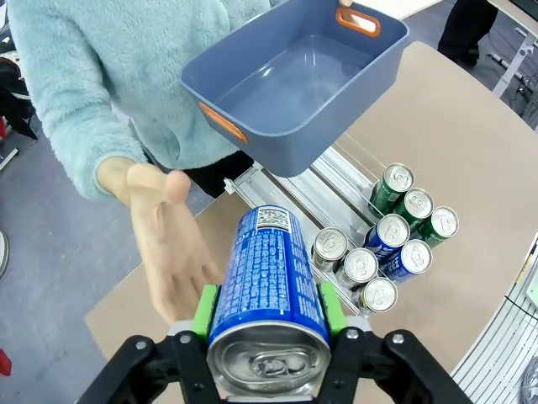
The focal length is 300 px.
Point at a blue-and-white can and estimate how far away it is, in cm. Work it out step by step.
Position in the image: (387, 236)
Edges: (375, 224), (400, 249)
Span in the image = √((400 − 375)² + (249 − 224)²) = 35 px
Physical span ≈ 5.2 cm
Depth = focal length × physical span ÷ span in the image = 300 × 5.2 ÷ 35 = 44.6 cm
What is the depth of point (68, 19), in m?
0.30
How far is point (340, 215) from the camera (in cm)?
58.4
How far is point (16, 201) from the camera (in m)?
1.74
